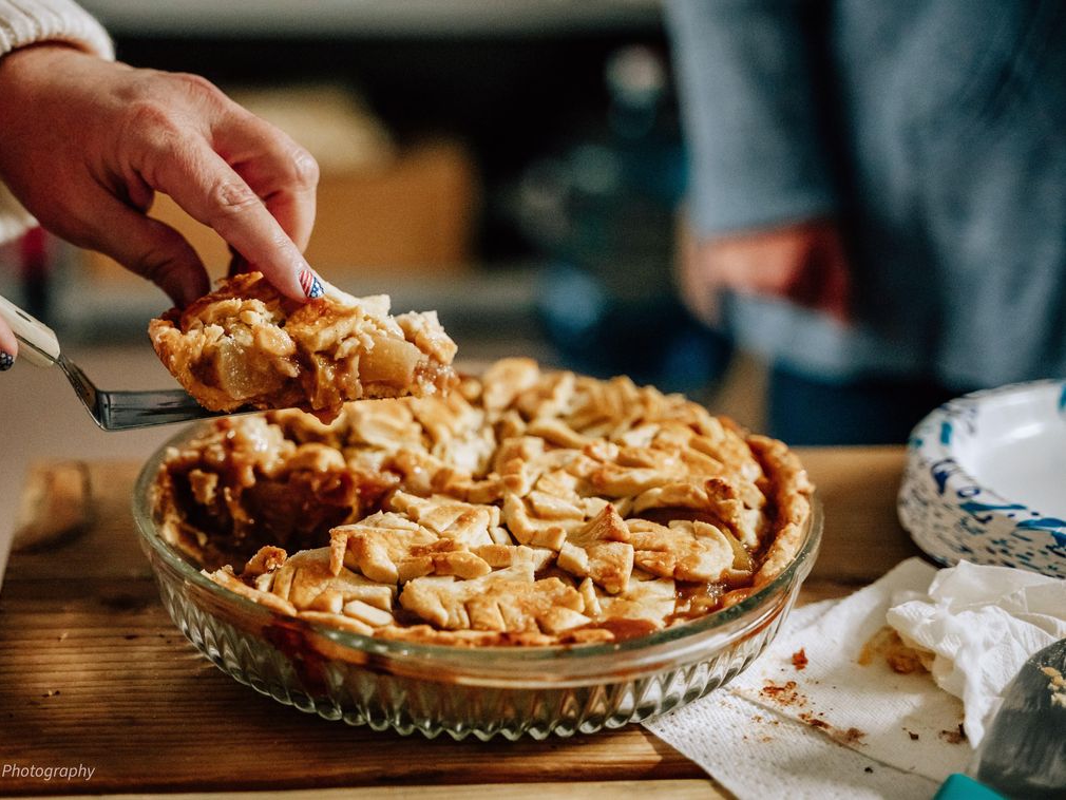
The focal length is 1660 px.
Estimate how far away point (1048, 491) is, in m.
0.705
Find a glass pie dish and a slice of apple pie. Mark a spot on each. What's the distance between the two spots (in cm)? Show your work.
Glass pie dish: pixel (461, 672), depth ≈ 53.3 cm
Slice of apple pie: pixel (300, 349), depth ≈ 60.8 cm
Difference across the image ≈ 12.1 cm
Depth difference = 60.8 - 53.3 = 7.5 cm
Straight-line distance = √(difference across the image² + depth difference²) = √(12.1² + 7.5²) = 14.2 cm
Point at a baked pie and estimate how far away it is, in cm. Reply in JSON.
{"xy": [491, 513], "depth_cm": 61.8}
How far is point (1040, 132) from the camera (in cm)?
86.9
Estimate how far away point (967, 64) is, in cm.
86.4
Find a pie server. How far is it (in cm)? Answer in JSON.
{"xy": [84, 387], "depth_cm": 63.3}
